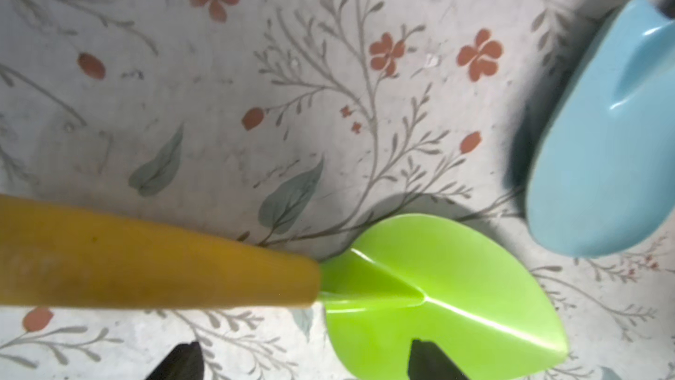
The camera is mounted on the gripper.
(1) How much should the hand move in the plane perpendicular to the gripper's axis to point right at the pale blue plastic toy shovel? No need to be exact.
Solution: right 14 cm and up 5 cm
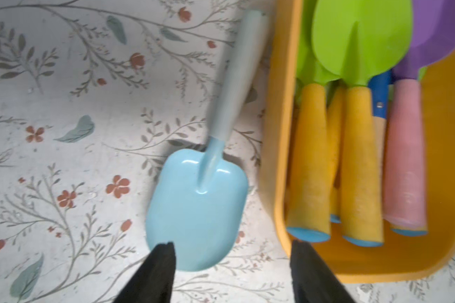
(2) How much should the hand move in the plane perpendicular to the gripper's axis to point right at the shallow yellow-orange plastic storage box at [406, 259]? No need to be exact.
Solution: right 14 cm and down 8 cm
